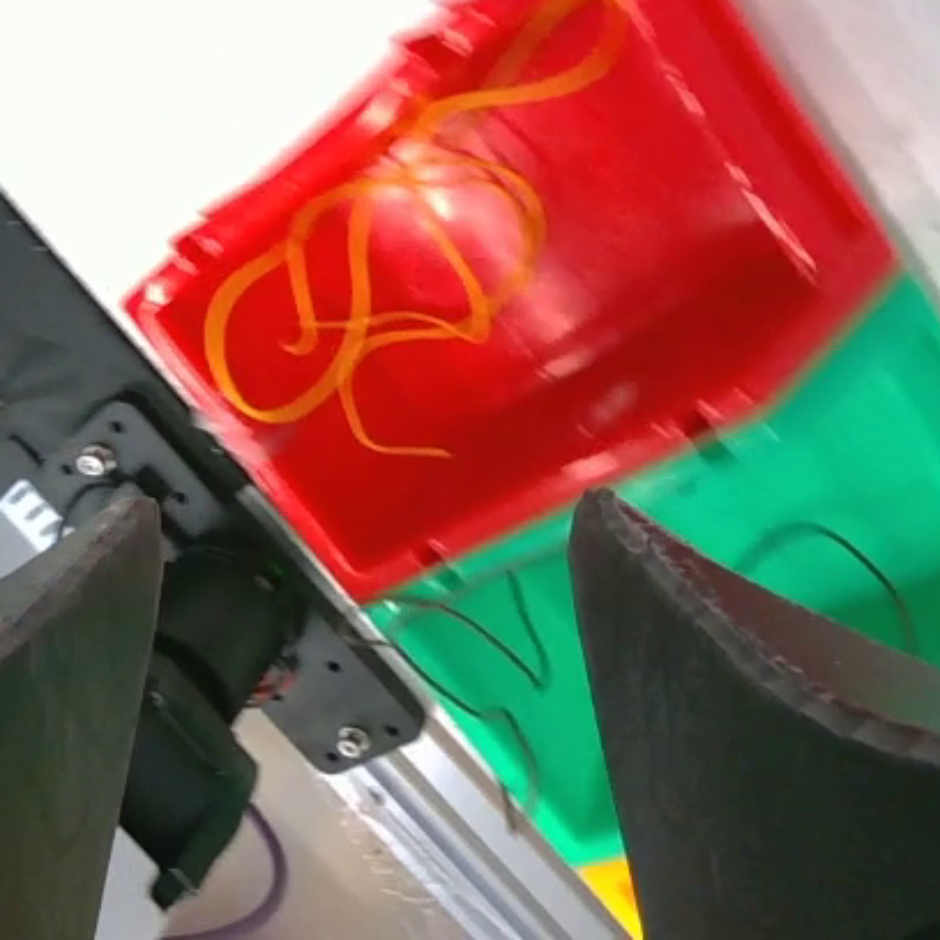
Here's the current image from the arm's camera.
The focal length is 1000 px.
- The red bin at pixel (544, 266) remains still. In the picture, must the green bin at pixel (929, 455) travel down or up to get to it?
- Up.
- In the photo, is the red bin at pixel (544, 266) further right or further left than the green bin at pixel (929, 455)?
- Left.
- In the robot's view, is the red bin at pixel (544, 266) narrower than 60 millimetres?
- No.
